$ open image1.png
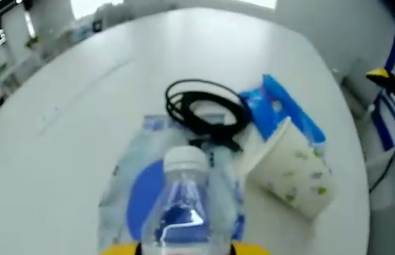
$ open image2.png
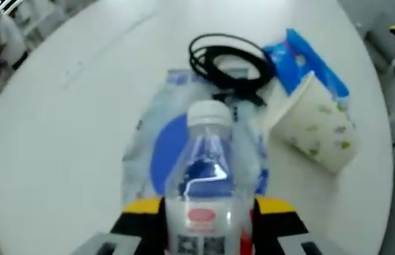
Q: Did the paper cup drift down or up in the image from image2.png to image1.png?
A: Down
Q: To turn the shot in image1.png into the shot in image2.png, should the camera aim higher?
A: No
